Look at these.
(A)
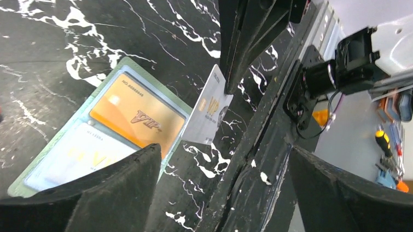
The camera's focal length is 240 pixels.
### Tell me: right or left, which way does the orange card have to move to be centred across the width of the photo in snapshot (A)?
right

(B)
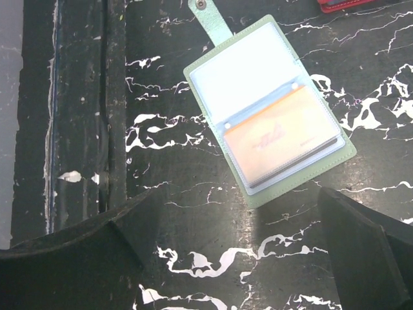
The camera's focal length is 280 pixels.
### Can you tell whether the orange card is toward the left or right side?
right

